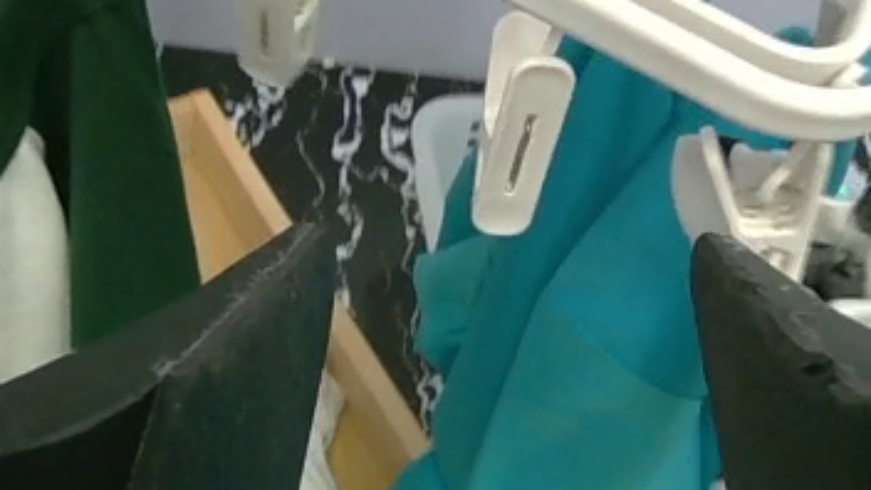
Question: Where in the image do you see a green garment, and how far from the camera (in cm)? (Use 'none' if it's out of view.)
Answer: (105, 120), 27.8 centimeters

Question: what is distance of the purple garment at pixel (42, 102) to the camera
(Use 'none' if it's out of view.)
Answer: none

